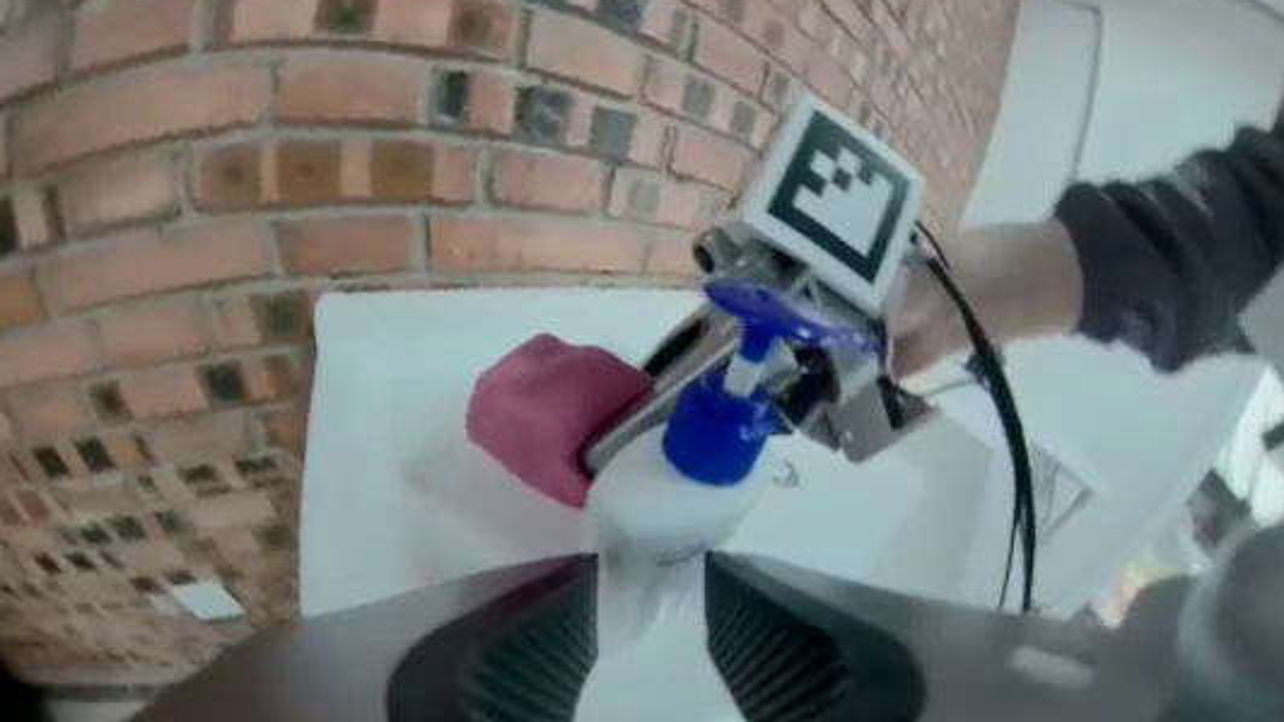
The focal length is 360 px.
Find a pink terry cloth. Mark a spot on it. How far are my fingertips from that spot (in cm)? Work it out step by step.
Where the fingertips would meet: at (664, 550), depth ≈ 11.0 cm
Pink terry cloth: at (549, 394), depth ≈ 16.5 cm
Forward = object depth − fingertip depth = 16.5 − 11.0 = 5.5 cm
Right of the fingertips ≈ -5.0 cm
Down from the fingertips ≈ -4.8 cm
Distance = √(forward² + right² + down²) = √(5.5² + (-5.0)² + (-4.8)²) = 8.8 cm
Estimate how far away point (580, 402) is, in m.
0.166
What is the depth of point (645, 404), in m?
0.155
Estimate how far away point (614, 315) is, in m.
0.418
